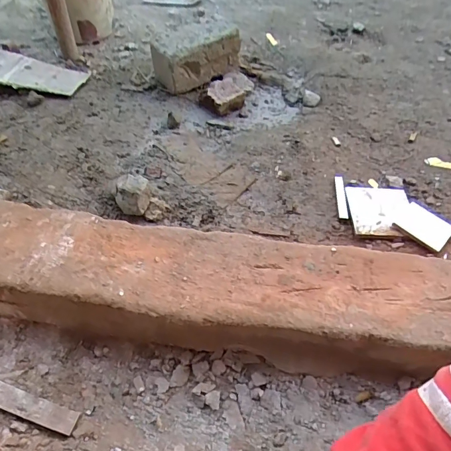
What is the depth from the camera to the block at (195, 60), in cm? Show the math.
Opposite edges: (151, 59), (238, 59)
Physical span across the line of sight: about 21.1 cm
Span in pixels = 238 - 151 = 87 px
Focal length: about 400 px
Distance from the camera = focal length * physical span / span in pixels = 400 * 21.1 / 87 = 97.0 cm
